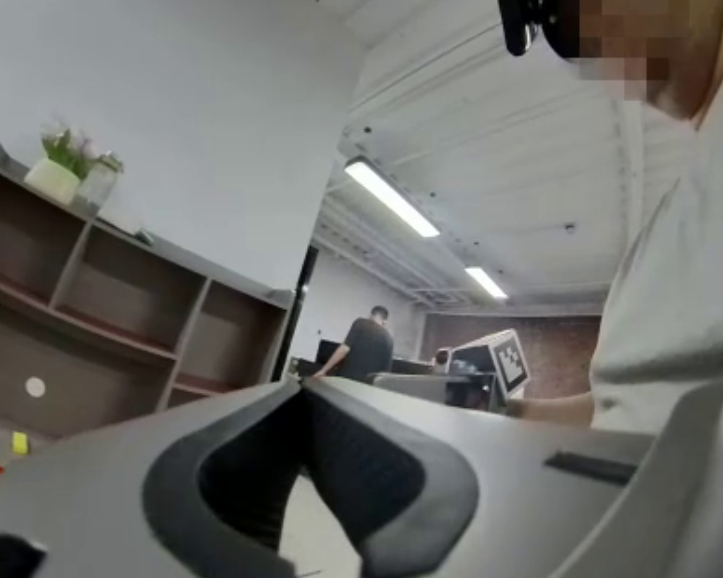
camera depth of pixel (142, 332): 0.59 meters
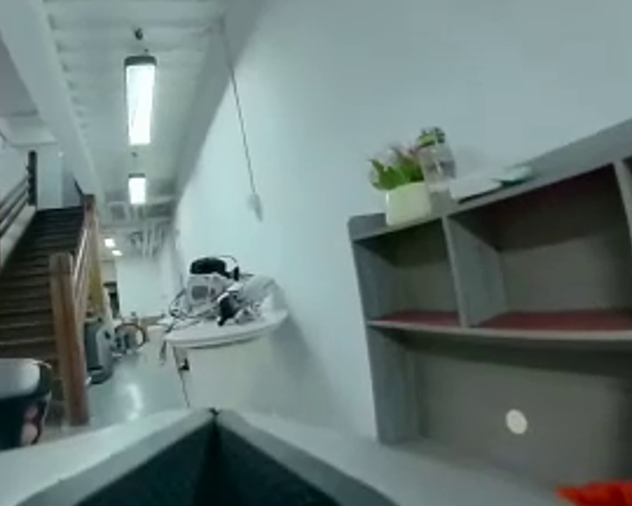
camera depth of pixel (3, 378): 0.18 meters
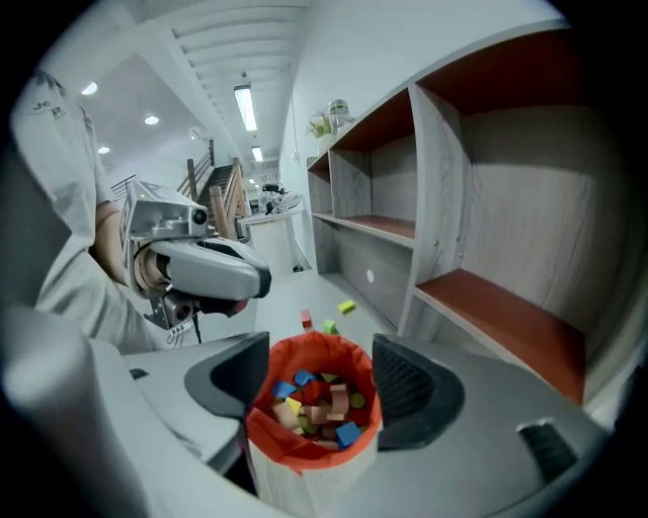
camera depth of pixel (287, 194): 1.34 meters
